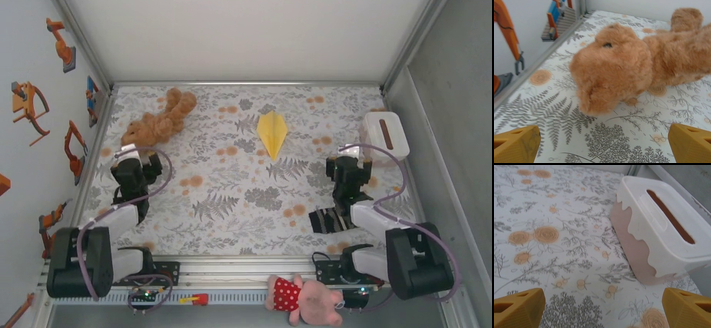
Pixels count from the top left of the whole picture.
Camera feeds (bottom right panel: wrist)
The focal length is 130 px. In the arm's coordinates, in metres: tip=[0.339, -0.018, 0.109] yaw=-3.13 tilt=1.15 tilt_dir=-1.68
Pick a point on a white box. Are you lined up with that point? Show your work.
White box: at (663, 229)
Spot straight below the gripper: (584, 320)
Offset right in the picture: about 0.092 m
Offset up in the picture: about 0.102 m
Picture right, in the arm's axes = (cos(yaw), sin(yaw)) = (cos(-3.13), sin(-3.13)) = (-1.000, -0.012)
Picture up, in the arm's axes = (-sin(yaw), cos(yaw)) = (0.012, -1.000)
Move = offset right * picture right + offset up * picture up = 0.092 * (-1.000, -0.012) + 0.102 * (0.012, -1.000) = (-0.091, -0.103) m
New position = tip + move = (0.339, -0.018) + (-0.091, -0.103) = (0.248, -0.121) m
Distance to move = sqrt((-0.091)^2 + (-0.103)^2) = 0.137 m
Lined up (within 0.02 m)? 0.137 >= 0.02, so no
